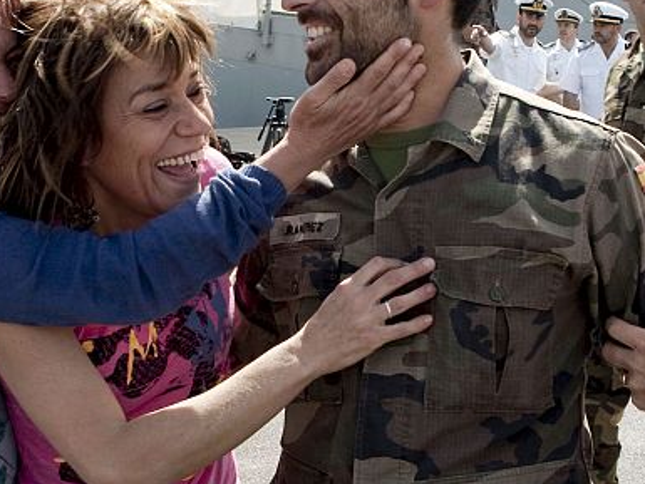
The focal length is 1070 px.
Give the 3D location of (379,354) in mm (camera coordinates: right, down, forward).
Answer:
(97, 190, 1825)

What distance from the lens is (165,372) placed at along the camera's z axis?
1982mm

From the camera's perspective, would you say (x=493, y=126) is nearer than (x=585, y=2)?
Yes

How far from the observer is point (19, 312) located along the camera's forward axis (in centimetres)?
165

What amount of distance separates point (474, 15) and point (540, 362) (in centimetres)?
69

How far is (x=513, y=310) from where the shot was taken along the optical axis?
180cm

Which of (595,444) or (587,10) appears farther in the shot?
(587,10)

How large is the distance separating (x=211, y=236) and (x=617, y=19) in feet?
29.5

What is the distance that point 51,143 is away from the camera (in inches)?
69.2

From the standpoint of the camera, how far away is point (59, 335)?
172 cm

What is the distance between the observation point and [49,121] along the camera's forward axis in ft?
5.79

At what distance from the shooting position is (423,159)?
1865 mm

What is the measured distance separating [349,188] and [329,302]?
0.27 meters

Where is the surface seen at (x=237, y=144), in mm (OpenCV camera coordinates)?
(-1078, -1230, 13569)

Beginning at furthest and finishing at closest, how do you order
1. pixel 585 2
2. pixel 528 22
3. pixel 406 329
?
pixel 585 2, pixel 528 22, pixel 406 329

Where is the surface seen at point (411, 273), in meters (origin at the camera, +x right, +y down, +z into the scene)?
(0.15, 0.05, 1.77)

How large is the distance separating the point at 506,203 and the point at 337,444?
51cm

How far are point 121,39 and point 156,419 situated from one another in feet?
2.07

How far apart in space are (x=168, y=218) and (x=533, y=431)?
71 cm

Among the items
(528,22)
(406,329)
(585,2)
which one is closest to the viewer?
(406,329)

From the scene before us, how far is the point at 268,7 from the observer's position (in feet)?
36.7

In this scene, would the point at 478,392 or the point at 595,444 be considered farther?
the point at 595,444

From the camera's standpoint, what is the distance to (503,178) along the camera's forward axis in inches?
72.0
